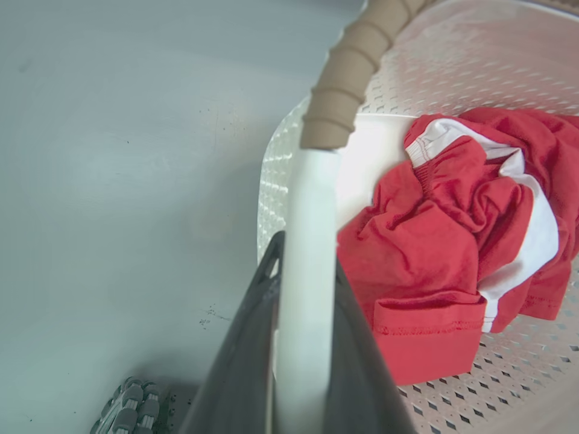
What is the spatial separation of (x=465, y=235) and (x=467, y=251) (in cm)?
1.0

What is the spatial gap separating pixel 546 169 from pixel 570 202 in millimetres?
28

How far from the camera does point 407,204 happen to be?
0.21m

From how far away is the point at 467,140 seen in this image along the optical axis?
200 mm

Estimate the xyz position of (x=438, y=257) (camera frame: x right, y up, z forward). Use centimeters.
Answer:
(10.0, -2.7, 18.9)

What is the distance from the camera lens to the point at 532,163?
199 mm

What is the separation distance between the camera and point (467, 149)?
197 mm

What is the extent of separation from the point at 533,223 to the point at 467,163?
0.188 feet

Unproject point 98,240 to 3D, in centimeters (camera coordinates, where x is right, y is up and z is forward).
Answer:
(-23.6, -3.0, 36.5)

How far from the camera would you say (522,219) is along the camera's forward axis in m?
0.18

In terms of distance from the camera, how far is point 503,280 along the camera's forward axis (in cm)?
19.5

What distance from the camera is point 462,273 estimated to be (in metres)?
0.19

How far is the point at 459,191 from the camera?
19.3cm

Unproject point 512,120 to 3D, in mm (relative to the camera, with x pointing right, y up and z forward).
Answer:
(159, 69, 201)

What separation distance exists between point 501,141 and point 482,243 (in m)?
0.07

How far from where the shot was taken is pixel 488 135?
0.20 m

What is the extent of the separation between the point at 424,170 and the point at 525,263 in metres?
0.09

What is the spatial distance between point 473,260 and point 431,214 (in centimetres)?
4.2
